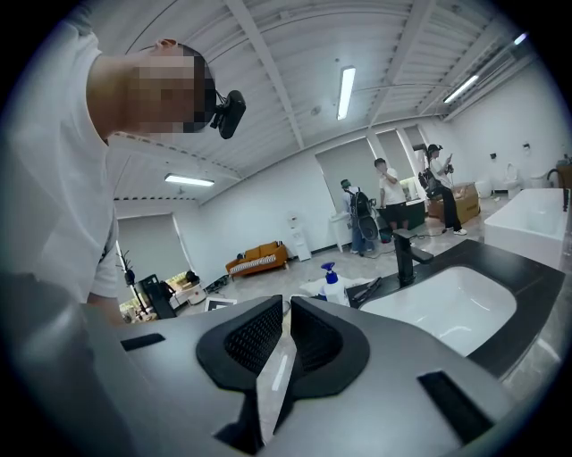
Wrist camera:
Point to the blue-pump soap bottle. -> (332,286)
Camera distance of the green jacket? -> not in frame
